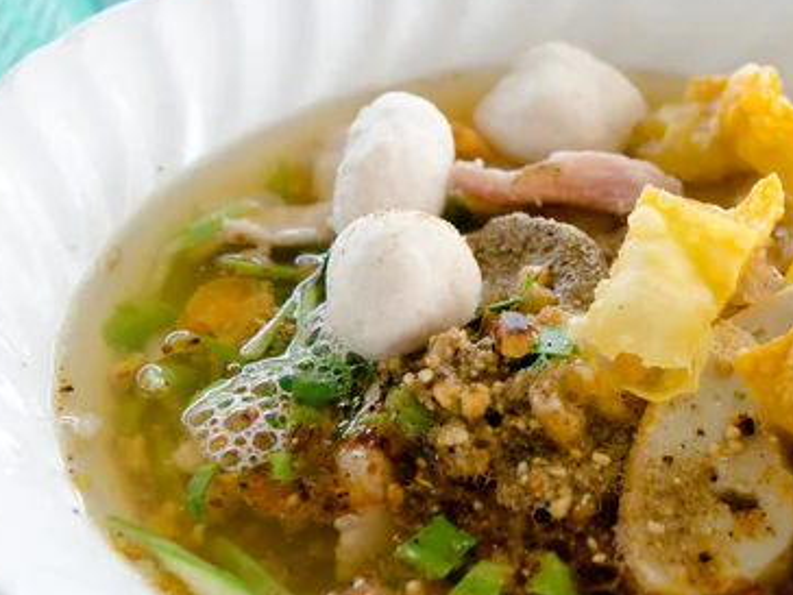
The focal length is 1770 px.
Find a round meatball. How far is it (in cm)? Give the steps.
Location: (560, 105)
Edges: (476, 114), (643, 99)
Size in the image = sqrt((643 - 476)^2 + (114 - 99)^2) = 168 px
Real size ≈ 3.0 cm
Depth = focal length * real size / size in the image = 1770 * 3.0 / 168 = 31.6 cm
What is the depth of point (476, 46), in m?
0.33
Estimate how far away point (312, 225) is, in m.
0.30
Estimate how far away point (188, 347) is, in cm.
28.4
